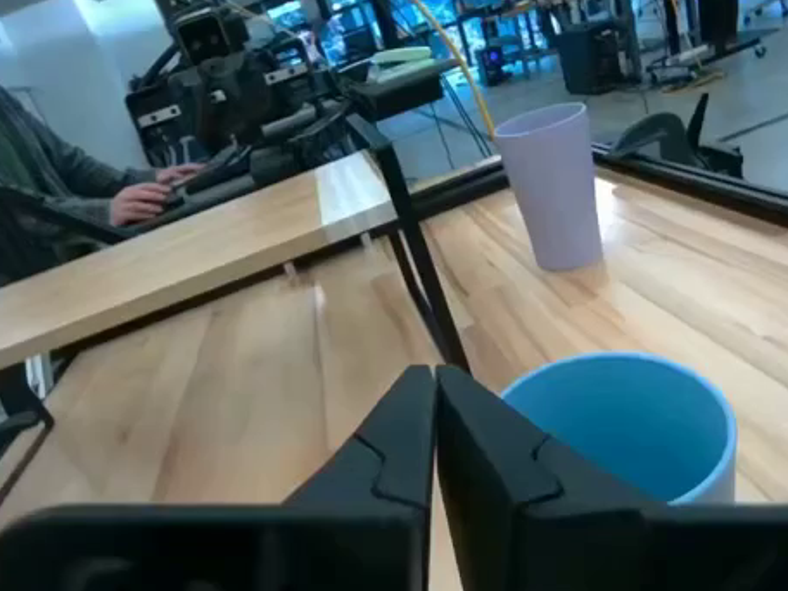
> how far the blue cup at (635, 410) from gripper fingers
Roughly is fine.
About 14 centimeters straight-line.
